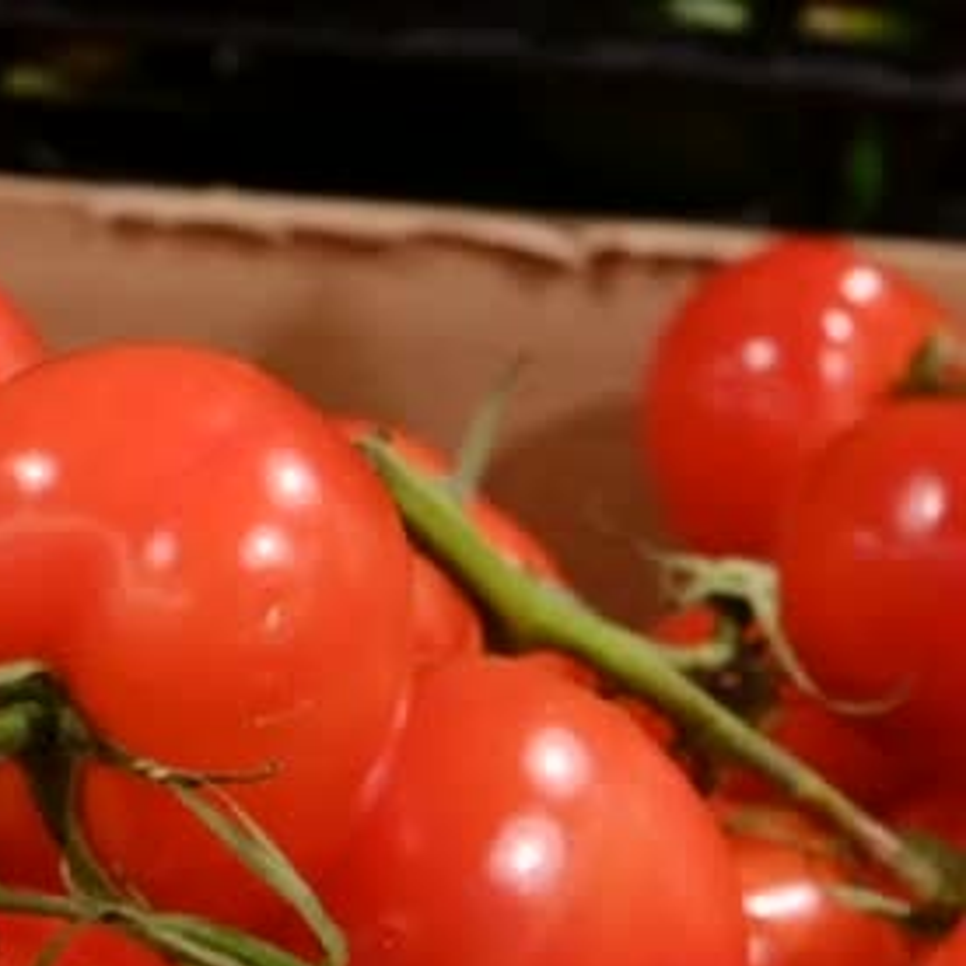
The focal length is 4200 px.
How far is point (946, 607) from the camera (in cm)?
50.6
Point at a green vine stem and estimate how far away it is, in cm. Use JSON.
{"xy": [638, 673], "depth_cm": 47.8}
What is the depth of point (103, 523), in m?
0.40
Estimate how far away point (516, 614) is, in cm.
47.9
